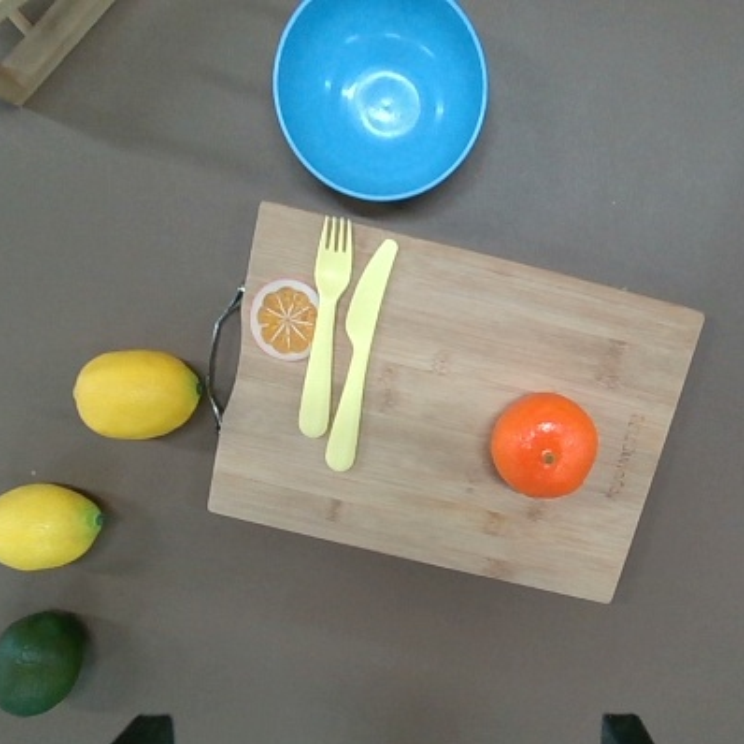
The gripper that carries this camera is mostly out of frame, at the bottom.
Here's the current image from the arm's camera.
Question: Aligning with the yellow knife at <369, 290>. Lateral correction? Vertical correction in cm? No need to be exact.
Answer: Translate 4 cm to the left and 15 cm up.

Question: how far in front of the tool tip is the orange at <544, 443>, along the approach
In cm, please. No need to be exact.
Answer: 33 cm in the pointing direction.

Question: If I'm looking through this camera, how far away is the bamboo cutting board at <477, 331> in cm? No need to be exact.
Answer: The camera is 53 cm from the bamboo cutting board.

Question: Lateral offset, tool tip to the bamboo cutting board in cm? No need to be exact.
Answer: Maybe 4 cm to the right.

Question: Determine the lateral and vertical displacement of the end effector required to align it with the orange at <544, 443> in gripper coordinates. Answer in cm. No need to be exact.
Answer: To center the orange at <544, 443> on the tool axis, the gripper moves 8 cm to the right and 4 cm up.

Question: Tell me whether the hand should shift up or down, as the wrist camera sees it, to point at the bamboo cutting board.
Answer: It's up.

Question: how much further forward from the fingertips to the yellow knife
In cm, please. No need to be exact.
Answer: 37 cm in the pointing direction.

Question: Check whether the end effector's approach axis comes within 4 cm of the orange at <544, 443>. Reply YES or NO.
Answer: NO.

